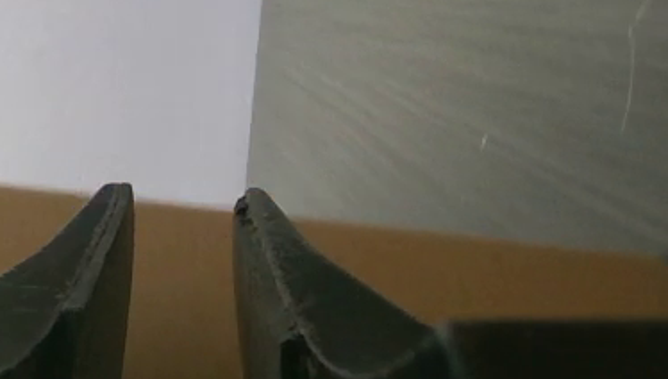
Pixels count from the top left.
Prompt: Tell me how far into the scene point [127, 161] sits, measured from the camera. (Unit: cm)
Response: 81.7 cm

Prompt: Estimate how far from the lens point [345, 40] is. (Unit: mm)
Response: 468 mm

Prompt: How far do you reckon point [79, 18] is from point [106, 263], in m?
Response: 0.716 m

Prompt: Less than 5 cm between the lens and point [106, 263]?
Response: Nope

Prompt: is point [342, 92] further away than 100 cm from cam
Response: Nope

